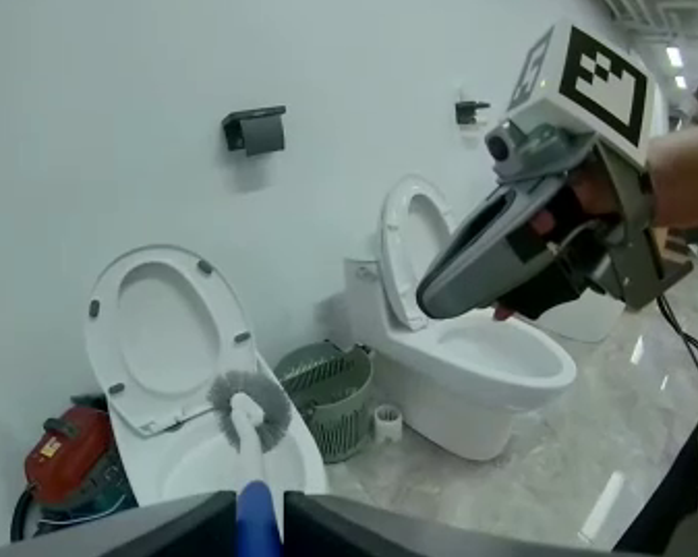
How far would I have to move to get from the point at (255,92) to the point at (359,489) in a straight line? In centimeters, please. ~132 cm
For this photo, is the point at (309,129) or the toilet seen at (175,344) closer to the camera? The toilet seen at (175,344)
